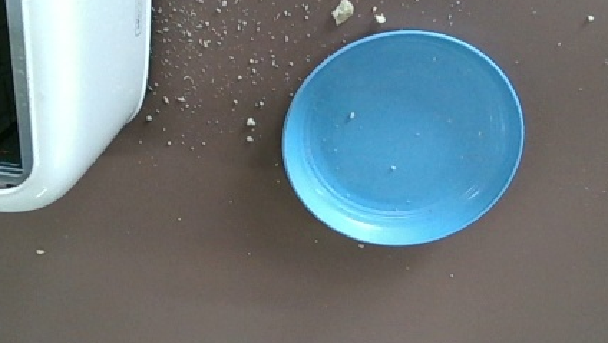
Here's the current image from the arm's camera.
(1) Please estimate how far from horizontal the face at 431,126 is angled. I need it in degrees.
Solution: about 1°
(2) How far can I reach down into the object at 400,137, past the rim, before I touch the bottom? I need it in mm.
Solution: about 19 millimetres
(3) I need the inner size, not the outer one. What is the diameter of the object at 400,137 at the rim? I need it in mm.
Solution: about 186 millimetres
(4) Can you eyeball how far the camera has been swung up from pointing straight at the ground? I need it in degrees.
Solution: about 29°
